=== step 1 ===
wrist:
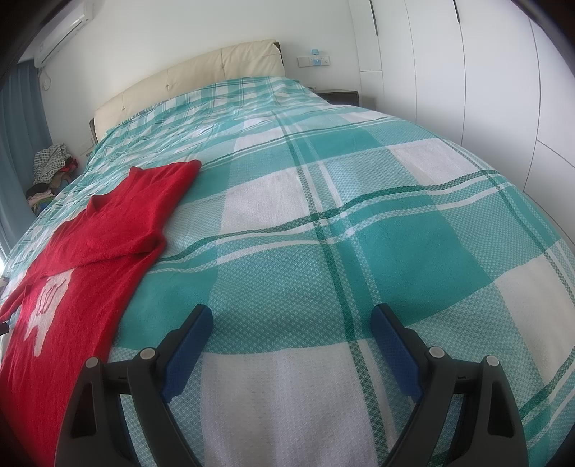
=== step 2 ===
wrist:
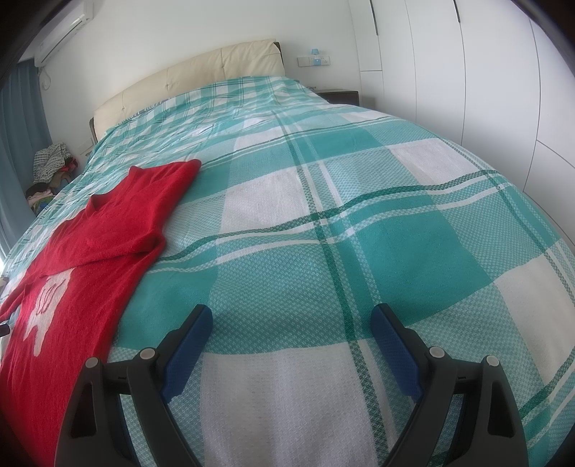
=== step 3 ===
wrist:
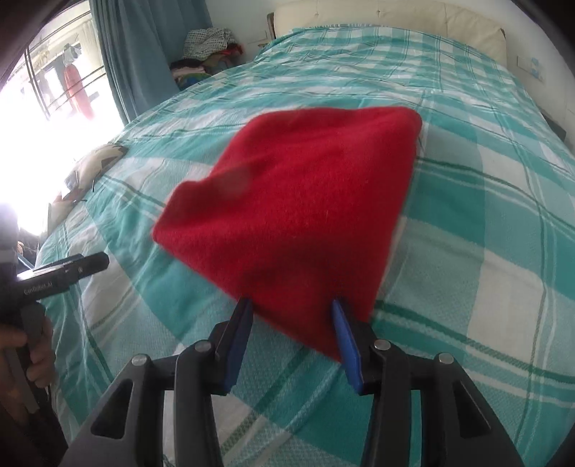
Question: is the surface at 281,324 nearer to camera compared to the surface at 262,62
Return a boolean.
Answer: True

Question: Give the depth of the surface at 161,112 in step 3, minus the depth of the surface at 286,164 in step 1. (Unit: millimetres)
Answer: 396 mm

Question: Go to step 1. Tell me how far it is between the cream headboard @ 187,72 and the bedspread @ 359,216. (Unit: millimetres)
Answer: Approx. 1697 mm

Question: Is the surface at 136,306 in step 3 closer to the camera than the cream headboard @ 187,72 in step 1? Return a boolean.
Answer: True

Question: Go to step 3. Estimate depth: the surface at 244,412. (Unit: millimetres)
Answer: Approx. 99 mm

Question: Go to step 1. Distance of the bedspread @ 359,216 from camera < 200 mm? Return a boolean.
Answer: True

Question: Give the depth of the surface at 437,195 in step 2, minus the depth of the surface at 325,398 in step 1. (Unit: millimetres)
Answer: 65 mm

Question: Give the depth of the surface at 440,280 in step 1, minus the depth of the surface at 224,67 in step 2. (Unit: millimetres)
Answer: -995 mm

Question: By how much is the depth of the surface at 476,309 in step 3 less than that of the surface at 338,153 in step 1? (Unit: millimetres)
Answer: 106 mm

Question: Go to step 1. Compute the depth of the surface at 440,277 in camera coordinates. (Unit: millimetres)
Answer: Approx. 105 mm

